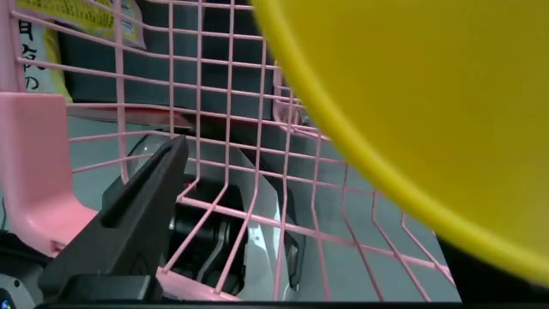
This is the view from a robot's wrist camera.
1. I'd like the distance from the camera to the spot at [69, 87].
Roughly 0.38 m.
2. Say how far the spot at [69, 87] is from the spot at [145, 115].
Roughly 0.12 m.
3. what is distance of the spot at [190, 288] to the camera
Roughly 0.14 m.
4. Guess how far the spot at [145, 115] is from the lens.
Roughly 0.38 m.
